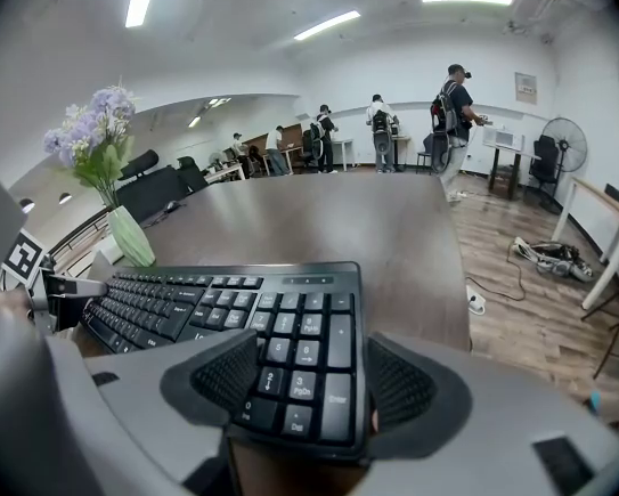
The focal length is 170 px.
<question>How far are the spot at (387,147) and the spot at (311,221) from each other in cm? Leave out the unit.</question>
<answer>319.0</answer>
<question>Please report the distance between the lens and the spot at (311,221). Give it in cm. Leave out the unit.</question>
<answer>30.6</answer>
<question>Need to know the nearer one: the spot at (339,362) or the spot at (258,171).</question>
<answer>spot at (339,362)</answer>
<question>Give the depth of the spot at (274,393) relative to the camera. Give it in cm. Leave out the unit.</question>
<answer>8.1</answer>
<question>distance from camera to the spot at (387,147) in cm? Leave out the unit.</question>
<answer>263.0</answer>
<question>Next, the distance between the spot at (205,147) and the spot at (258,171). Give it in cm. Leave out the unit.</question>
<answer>285.3</answer>
